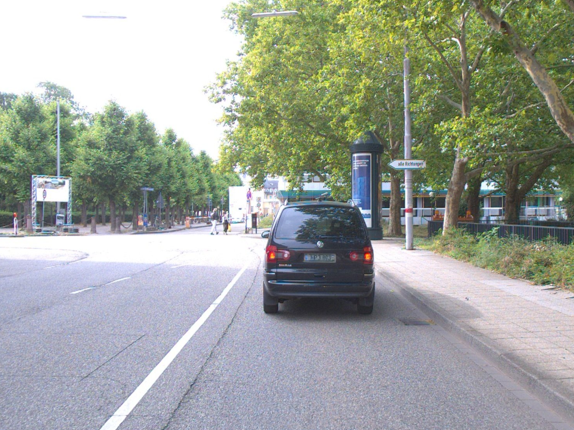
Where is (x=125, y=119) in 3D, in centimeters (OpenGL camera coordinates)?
(-1258, 713, -4988)

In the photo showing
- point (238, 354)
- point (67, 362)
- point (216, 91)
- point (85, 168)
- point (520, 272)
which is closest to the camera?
point (67, 362)

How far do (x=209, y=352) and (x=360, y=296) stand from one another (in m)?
2.65

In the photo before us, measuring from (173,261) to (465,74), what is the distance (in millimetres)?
11343

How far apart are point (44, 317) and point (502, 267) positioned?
971cm

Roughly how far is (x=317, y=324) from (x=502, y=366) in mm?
3103

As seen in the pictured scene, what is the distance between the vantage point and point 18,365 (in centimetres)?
648

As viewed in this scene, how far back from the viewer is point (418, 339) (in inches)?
315

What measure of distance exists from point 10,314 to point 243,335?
3.91 meters

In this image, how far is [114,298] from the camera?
11.4 meters

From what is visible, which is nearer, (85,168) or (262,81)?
(262,81)

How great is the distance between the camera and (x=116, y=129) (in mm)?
48125

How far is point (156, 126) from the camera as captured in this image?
63.6 meters

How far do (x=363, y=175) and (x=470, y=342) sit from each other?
22.6 m

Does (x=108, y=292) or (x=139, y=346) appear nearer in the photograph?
(x=139, y=346)

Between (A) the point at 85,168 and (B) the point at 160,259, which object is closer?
(B) the point at 160,259

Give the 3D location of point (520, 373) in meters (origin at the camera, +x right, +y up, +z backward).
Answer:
(2.28, -1.48, -6.04)

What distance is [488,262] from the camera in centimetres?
1535

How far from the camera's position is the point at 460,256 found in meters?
18.0

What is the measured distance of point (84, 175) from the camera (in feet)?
154

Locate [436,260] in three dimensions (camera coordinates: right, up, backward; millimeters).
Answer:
(4287, -1245, -17848)

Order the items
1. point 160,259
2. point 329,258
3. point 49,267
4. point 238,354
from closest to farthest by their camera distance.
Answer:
point 238,354
point 329,258
point 49,267
point 160,259

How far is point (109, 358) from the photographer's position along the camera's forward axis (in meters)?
6.81
